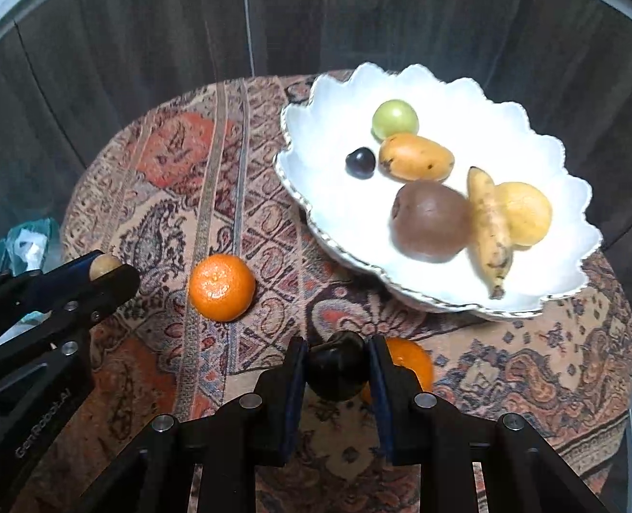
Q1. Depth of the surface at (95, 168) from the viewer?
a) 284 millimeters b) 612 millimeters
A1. a)

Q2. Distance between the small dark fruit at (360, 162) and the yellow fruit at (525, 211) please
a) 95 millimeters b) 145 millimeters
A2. b)

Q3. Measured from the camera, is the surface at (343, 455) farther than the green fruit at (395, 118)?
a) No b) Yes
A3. a)

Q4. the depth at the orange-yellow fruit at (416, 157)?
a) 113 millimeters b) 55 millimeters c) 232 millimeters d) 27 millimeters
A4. c)

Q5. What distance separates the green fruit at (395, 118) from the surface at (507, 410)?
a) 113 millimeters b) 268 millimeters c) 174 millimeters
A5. b)

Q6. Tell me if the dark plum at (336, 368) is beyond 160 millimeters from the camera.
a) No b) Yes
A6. a)

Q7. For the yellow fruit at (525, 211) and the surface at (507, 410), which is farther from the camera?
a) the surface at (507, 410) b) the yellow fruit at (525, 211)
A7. b)

